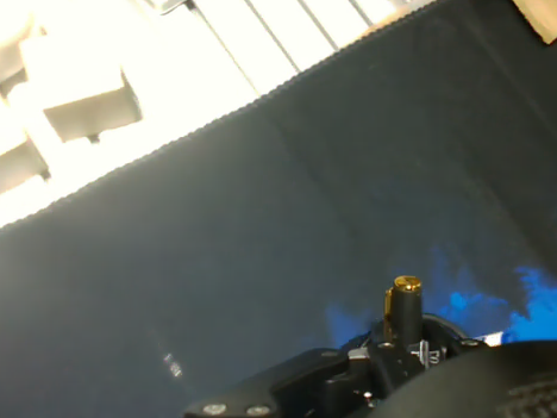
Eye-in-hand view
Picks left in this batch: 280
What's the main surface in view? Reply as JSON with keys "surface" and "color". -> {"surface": "mat with a stitched edge", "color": "dark grey or black"}
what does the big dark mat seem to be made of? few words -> Fabric or cloth
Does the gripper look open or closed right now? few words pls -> Looks closed on something
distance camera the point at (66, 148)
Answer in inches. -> 17.7 inches.
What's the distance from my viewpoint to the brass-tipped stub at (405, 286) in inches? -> 6.1 inches.
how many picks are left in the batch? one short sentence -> There are 280 picks left in the batch.
